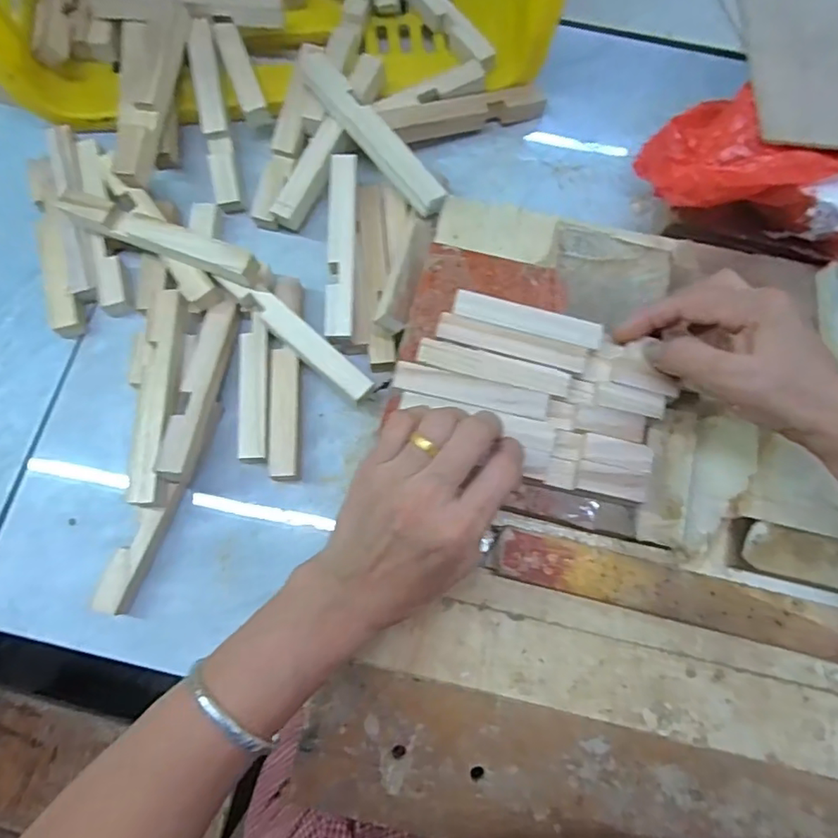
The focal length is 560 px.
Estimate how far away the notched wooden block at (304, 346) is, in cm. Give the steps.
Endpoints: (249, 293), (367, 396)
Physical size ≈ 11.0 cm
Size in pixels = sqrt((367 - 249)^2 + (396 - 293)^2) = 157 px
Depth = focal length * physical size / size in pixels = 560 * 11.0 / 157 = 39.2 cm
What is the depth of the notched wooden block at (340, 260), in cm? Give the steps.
Endpoints: (343, 153), (339, 342)
Physical size ≈ 14.1 cm
Size in pixels = sqrt((343 - 339)^2 + (342 - 153)^2) = 189 px
Depth = focal length * physical size / size in pixels = 560 * 14.1 / 189 = 41.8 cm
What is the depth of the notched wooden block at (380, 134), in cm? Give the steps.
Endpoints: (299, 56), (440, 209)
Physical size ≈ 15.8 cm
Size in pixels = sqrt((440 - 299)^2 + (209 - 56)^2) = 208 px
Depth = focal length * physical size / size in pixels = 560 * 15.8 / 208 = 42.5 cm
